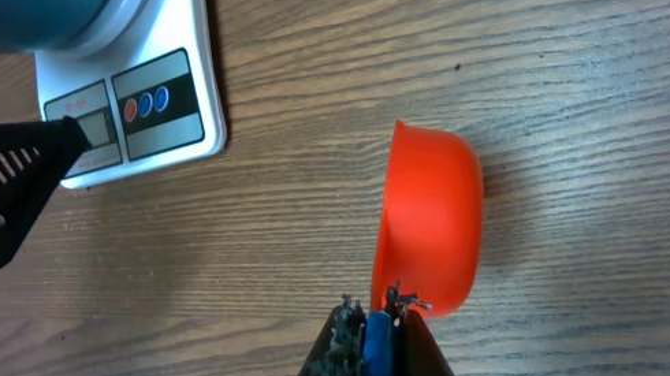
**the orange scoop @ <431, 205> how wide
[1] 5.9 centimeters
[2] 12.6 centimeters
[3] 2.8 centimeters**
3

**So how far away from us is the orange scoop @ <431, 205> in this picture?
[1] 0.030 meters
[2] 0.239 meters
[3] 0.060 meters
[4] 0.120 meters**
4

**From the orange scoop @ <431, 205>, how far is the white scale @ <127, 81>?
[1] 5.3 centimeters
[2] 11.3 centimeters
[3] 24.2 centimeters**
3

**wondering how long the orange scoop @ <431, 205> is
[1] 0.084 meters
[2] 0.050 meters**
2

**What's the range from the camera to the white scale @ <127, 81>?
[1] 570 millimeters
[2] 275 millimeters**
2

